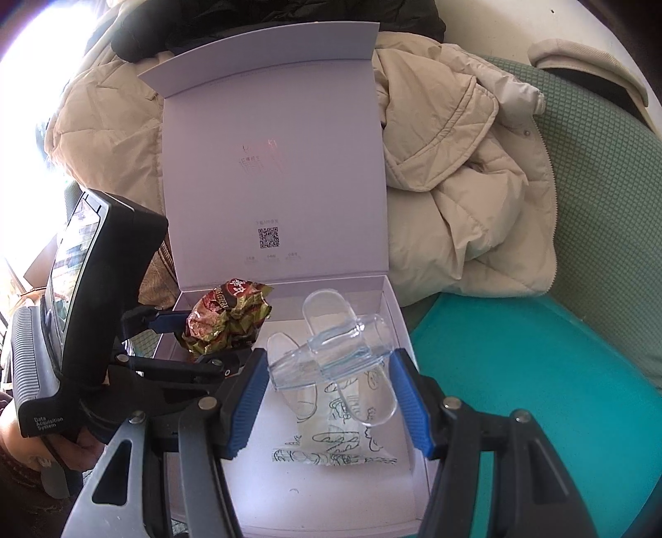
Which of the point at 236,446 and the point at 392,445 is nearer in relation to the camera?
the point at 236,446

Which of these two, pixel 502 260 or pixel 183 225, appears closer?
pixel 183 225

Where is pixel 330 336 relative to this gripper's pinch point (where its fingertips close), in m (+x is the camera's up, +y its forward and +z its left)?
(0.013, -0.011, 0.000)

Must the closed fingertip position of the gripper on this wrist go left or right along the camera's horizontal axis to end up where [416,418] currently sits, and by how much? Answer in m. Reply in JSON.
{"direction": "right", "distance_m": 0.030}

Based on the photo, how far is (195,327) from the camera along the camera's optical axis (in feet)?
0.544

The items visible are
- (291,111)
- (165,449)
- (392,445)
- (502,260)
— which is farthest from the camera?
(502,260)

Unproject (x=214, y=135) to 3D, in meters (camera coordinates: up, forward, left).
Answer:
(0.146, 0.197, 0.110)

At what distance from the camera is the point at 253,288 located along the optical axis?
0.185 m

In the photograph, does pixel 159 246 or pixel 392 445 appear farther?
pixel 392 445

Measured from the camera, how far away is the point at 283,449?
0.519ft

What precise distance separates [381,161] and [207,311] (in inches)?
7.69

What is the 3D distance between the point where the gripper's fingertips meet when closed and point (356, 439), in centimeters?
6.9

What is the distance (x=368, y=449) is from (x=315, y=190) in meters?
0.212

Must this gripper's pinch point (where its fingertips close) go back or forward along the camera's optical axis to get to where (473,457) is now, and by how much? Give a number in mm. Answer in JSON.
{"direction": "back", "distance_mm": 80}

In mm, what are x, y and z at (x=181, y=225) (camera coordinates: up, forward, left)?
(62, 224, 150)

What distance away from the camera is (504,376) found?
0.206 m

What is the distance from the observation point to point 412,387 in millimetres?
86

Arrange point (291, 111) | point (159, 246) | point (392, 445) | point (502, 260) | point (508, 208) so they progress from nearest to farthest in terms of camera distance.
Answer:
point (159, 246), point (392, 445), point (291, 111), point (508, 208), point (502, 260)

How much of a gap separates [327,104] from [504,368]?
31.8 centimetres

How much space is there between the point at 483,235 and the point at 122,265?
27.6cm

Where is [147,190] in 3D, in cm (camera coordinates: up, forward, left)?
(10.2, 20.5, 19.1)

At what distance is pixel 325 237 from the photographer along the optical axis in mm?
232

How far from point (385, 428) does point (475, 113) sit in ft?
1.144

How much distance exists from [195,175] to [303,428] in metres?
0.242

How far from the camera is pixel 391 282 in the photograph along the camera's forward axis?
255 mm

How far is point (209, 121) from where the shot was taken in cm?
19.2

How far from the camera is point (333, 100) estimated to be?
190 millimetres
